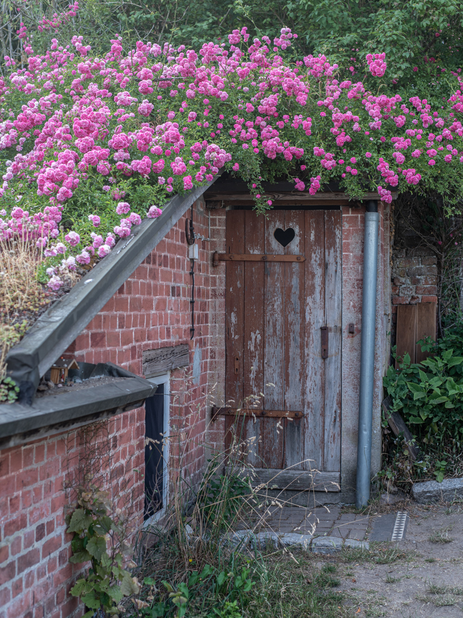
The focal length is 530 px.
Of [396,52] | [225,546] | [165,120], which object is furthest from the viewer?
[396,52]

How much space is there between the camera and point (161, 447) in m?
4.27

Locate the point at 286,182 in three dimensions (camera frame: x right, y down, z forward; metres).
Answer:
(0.52, -1.18, 4.94)

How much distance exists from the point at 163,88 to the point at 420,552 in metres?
4.50

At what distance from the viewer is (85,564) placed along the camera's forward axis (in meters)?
2.85

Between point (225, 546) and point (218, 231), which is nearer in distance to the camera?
point (225, 546)

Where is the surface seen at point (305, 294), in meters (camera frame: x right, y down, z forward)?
(0.74, -0.15, 5.26)

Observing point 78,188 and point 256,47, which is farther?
point 256,47

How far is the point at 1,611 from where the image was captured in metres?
2.16

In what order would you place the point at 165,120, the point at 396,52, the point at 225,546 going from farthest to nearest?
the point at 396,52 → the point at 165,120 → the point at 225,546

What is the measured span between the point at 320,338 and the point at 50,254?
10.0 ft

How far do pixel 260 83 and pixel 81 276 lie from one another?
2832 mm

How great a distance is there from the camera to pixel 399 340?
6398mm

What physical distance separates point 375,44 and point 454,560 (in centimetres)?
515

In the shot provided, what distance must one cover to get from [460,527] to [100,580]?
10.5ft

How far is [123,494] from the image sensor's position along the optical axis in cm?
333

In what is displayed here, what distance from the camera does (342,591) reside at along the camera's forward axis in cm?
348

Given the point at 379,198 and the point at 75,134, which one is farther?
the point at 379,198

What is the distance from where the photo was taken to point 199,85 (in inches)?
179

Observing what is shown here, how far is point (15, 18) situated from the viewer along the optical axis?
8023mm

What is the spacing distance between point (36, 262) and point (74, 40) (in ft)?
11.6

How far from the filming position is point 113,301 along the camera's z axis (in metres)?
3.24

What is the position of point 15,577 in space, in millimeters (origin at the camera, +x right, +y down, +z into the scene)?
(-925, 1145, 2258)
